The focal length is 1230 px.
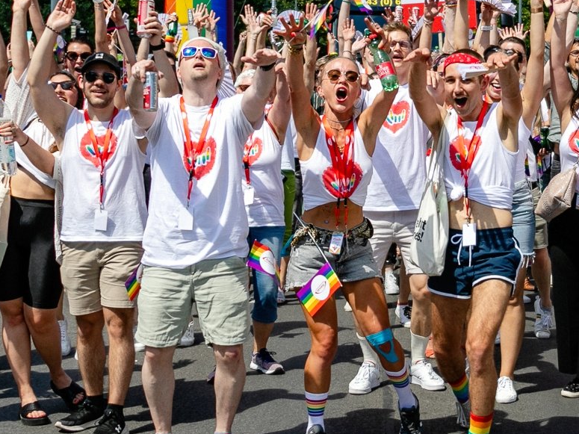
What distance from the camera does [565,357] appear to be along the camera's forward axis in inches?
262

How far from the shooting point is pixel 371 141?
5793 mm

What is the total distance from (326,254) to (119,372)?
3.83ft

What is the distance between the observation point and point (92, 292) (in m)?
6.20

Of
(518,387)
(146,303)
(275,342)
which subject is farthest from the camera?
(275,342)

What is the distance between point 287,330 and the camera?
9.05 metres

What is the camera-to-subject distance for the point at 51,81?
6.72 m

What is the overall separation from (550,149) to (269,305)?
10.3 feet

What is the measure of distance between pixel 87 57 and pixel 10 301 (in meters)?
1.64

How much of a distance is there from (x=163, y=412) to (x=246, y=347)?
287 cm

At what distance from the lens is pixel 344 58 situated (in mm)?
5965

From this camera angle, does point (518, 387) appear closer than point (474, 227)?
No

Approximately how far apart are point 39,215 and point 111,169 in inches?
29.4

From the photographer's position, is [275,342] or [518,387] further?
[275,342]

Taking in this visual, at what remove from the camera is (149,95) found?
5.85m

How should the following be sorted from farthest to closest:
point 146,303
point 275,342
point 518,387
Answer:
point 275,342, point 518,387, point 146,303

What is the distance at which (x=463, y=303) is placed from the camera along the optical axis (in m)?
5.64

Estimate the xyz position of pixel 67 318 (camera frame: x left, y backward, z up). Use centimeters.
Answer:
(172, -982, -78)

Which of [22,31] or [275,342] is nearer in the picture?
[22,31]

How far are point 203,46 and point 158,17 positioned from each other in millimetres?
595

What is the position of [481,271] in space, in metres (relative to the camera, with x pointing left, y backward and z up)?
(-0.86, -5.53, -0.25)

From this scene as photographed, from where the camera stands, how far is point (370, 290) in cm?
581

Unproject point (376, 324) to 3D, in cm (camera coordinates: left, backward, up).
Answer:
(-41, -578, -50)
